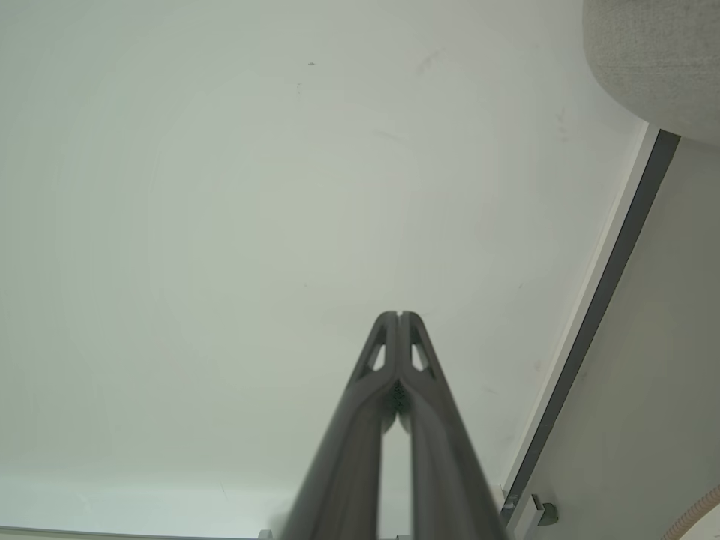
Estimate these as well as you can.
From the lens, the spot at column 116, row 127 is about 590 mm away.
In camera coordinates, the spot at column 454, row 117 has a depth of 559 mm.
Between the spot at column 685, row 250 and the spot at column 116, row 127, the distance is 889 mm.
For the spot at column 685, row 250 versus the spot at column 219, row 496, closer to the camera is the spot at column 685, row 250.
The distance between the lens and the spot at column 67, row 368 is 809 mm.
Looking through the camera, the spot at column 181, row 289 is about 713 mm away.
